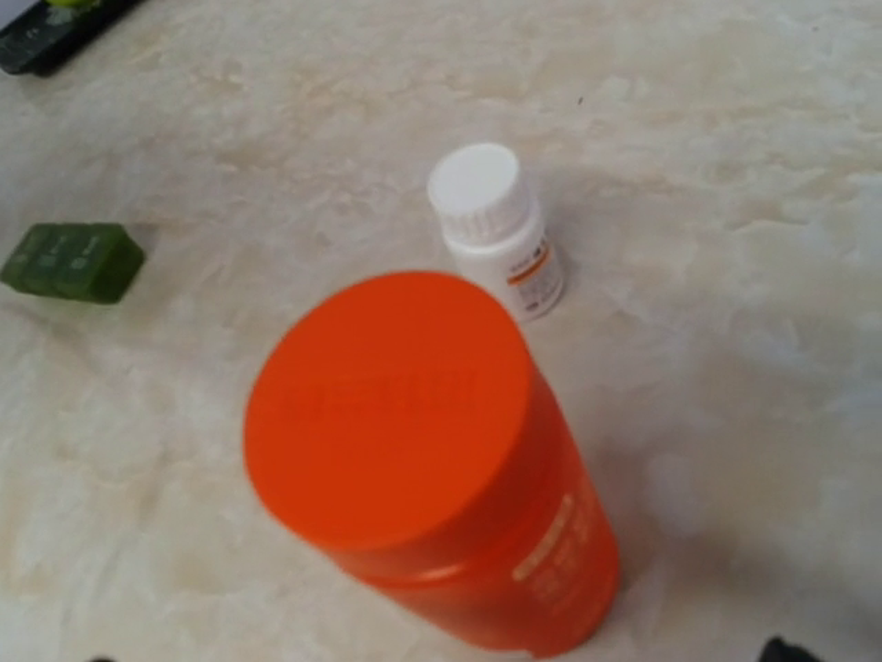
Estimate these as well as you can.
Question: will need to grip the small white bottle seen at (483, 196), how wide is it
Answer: 30mm

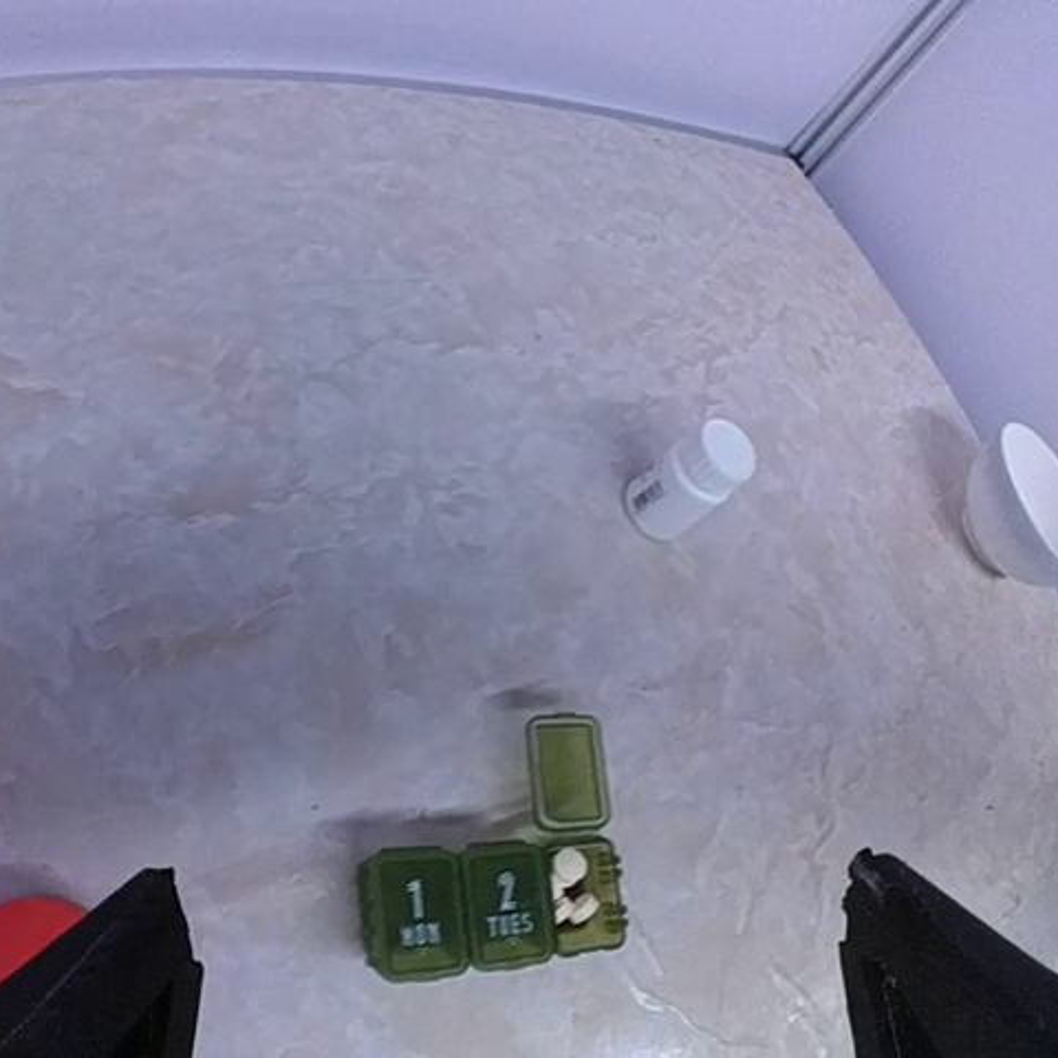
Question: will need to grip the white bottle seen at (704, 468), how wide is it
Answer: 31mm

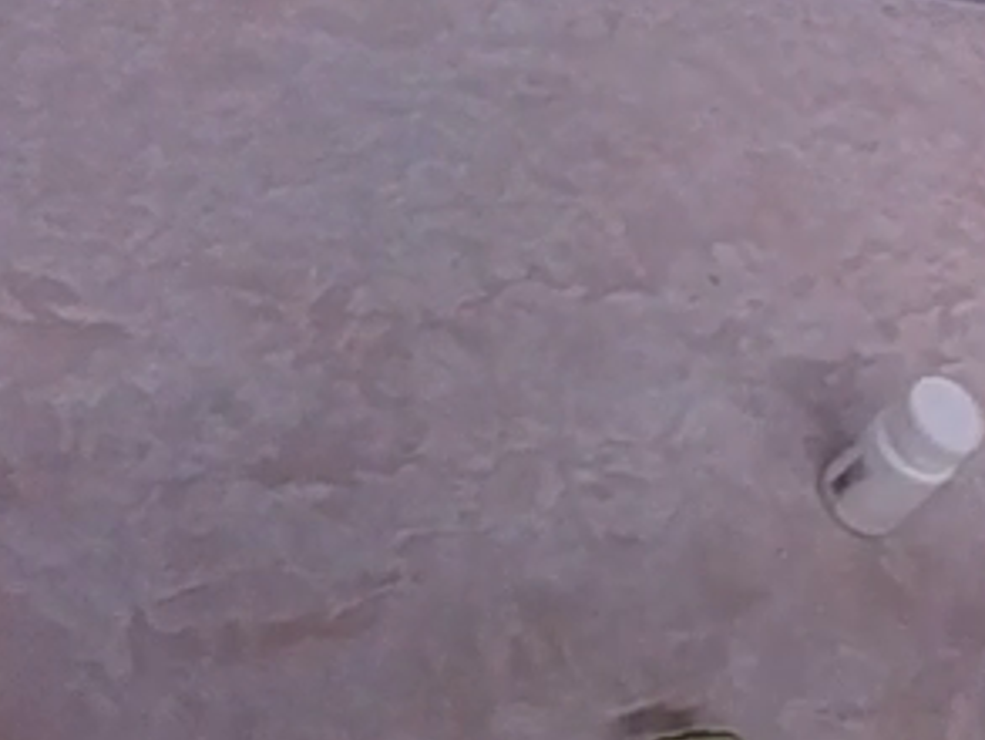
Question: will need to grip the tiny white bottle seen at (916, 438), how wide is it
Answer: 31mm

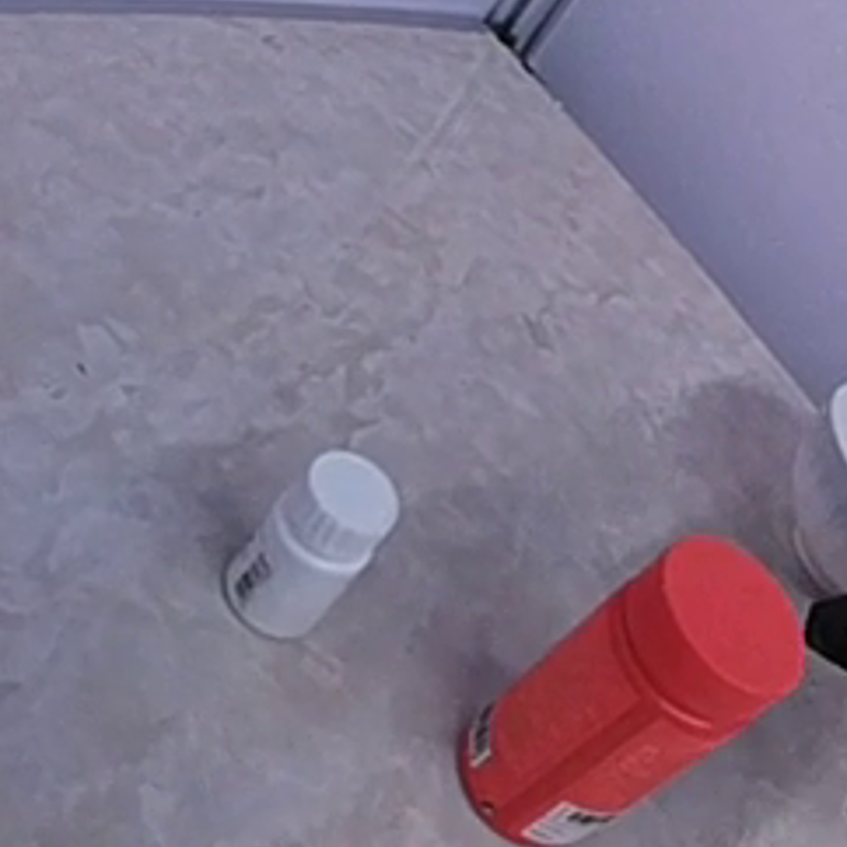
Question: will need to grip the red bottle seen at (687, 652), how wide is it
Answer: 48mm

